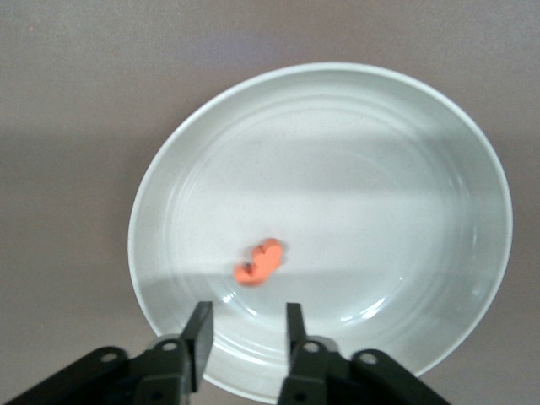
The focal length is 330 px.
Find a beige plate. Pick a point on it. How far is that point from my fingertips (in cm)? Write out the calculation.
Where the fingertips would meet: pixel (250, 322), depth ≈ 16.4 cm
Beige plate: pixel (337, 168), depth ≈ 17.3 cm
Ahead = object depth - fingertip depth = 17.3 - 16.4 = 0.9 cm
Right of the fingertips ≈ 4.6 cm
Down from the fingertips ≈ -7.9 cm
Total distance = sqrt(ahead^2 + right^2 + down^2) = sqrt(0.9^2 + 4.6^2 + (-7.9)^2) = 9.2 cm
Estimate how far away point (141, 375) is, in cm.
10.6
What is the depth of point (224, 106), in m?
0.14
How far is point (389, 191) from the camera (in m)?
0.18
